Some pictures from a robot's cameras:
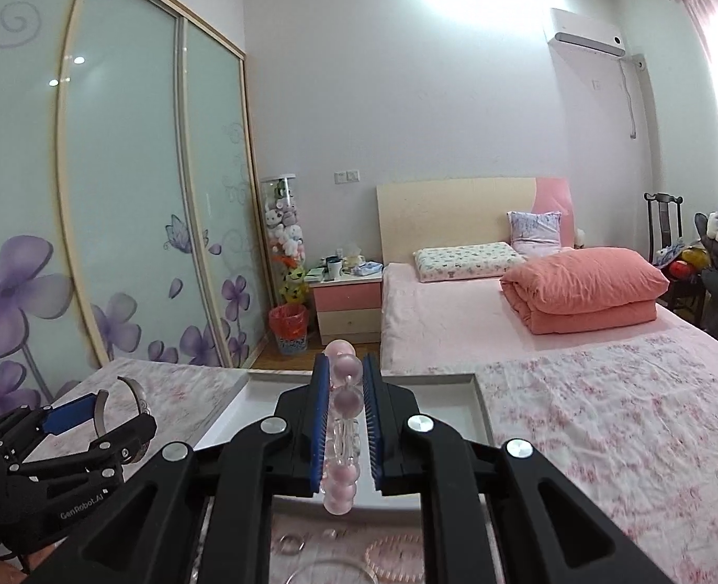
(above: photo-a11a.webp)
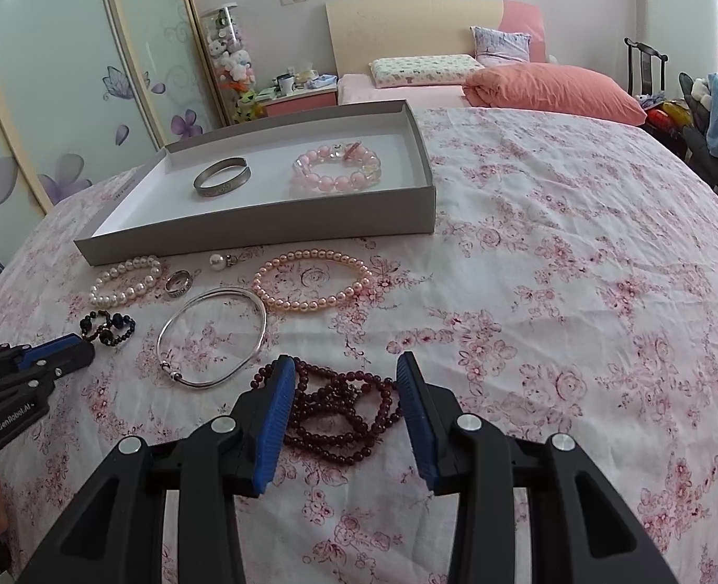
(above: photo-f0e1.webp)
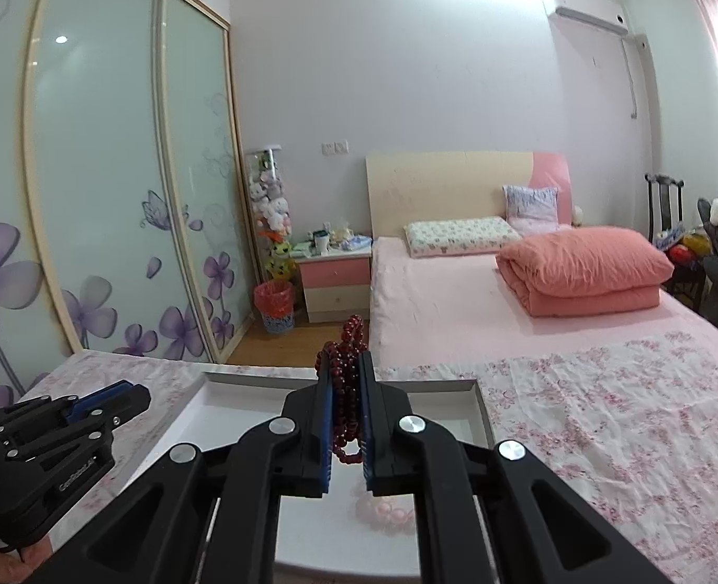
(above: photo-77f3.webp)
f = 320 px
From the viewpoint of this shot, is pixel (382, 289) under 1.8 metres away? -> yes
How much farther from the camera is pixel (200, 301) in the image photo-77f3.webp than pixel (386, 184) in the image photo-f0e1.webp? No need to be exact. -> 1.3 metres
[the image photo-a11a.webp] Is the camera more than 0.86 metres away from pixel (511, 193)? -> yes
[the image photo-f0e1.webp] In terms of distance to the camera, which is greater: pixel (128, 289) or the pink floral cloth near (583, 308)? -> pixel (128, 289)
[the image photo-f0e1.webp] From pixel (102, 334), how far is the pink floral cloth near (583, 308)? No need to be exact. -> 0.3 metres
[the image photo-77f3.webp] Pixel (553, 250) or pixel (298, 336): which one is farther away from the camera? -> pixel (298, 336)
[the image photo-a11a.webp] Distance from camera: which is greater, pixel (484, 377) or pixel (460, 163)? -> pixel (460, 163)
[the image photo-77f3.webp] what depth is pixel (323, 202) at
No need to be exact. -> 2.2 metres
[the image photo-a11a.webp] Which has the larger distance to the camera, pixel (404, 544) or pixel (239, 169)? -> pixel (239, 169)
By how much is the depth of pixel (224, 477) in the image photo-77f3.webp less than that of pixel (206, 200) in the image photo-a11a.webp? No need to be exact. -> 1.6 metres
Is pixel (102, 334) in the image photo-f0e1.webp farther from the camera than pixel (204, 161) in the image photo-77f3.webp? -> no
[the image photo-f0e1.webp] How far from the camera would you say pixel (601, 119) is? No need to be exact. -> 0.8 metres
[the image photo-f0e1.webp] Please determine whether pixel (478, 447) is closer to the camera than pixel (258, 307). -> yes
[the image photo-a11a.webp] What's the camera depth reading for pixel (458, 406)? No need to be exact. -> 0.4 metres
